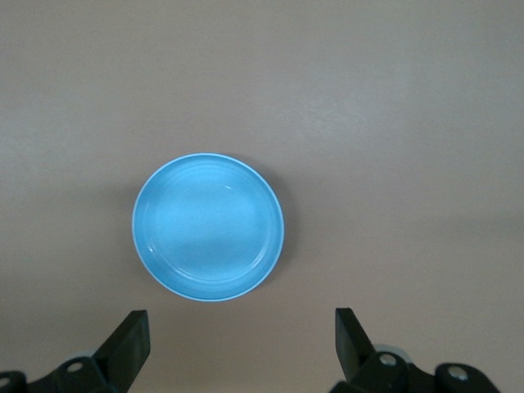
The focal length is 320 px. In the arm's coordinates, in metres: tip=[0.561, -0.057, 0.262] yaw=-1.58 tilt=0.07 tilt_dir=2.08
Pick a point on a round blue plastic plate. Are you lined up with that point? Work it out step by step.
Round blue plastic plate: at (208, 221)
Going straight down, the gripper lands at: (265, 213)
Error right in the image ≈ -0.077 m
Error up in the image ≈ -0.012 m
Image right, in the arm's axes = (cos(yaw), sin(yaw)) = (cos(-1.58), sin(-1.58)) = (-0.009, -1.000)
Image up, in the arm's axes = (-sin(yaw), cos(yaw)) = (1.000, -0.009)
Move = error right × image right + error up × image up = -0.077 × (-0.009, -1.000) + (-0.012) × (1.000, -0.009) = (-0.011, 0.077) m
Target = tip + move = (0.561, -0.057) + (-0.011, 0.077) = (0.550, 0.020) m
Length of the move = √((-0.011)² + 0.077²) = 0.078 m
Lined up (within 0.02 m)? 0.078 ≥ 0.02, so no
